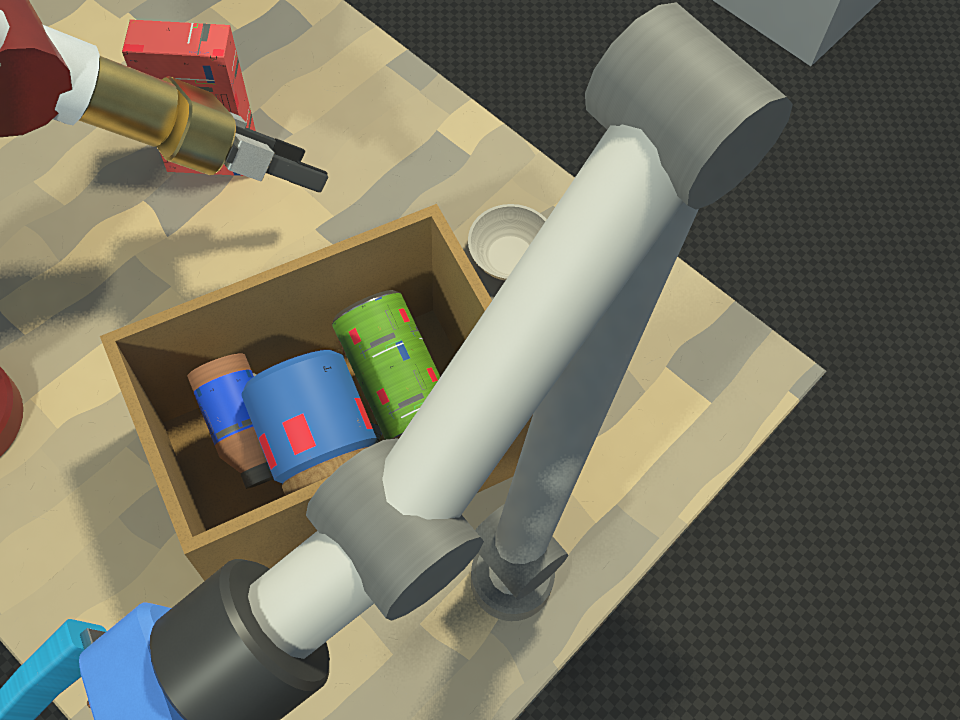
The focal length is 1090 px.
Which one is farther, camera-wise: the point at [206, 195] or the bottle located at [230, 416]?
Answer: The point at [206, 195]
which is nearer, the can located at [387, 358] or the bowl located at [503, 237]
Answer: The can
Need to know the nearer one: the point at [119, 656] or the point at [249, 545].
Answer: The point at [119, 656]
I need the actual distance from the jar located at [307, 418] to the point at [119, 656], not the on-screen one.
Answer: 34.9 centimetres
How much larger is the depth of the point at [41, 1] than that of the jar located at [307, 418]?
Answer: 41.2 centimetres
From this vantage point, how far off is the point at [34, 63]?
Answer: 80.0 centimetres
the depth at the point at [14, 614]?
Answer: 94.3 centimetres
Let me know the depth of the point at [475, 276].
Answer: 91.1 centimetres
